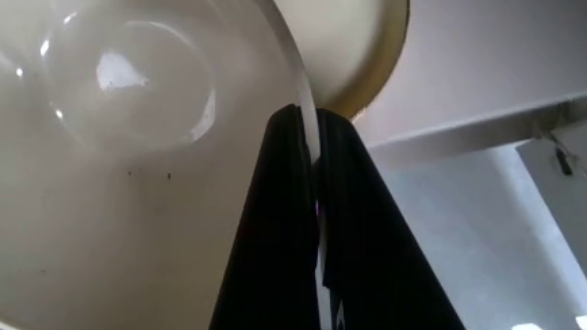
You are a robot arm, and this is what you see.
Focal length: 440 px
**What's the 3D distance the point at (x=552, y=327) to the point at (x=116, y=106)? Roughly is fine.**
Approximately 59 cm.

**What's the 3D distance the point at (x=529, y=22) to the point at (x=407, y=111)? Roughly is fine.**
Approximately 7 cm.

**What's the 3D distance the point at (x=15, y=71) to the point at (x=6, y=184)? Roughly is fine.**
Approximately 5 cm.

**Compared with the point at (x=407, y=111), is the point at (x=15, y=71) closer to the camera? True or false?**
True.

**How far does the camera sit from the point at (x=529, y=22)? Roughly is fine.**
Approximately 22 cm.

**Of the two, the point at (x=130, y=183) and the point at (x=552, y=327), which is closest to the camera?**
The point at (x=130, y=183).

**how far away is the point at (x=116, y=106) from the camera in this shot
Roughly is fine.**
Approximately 19 cm.

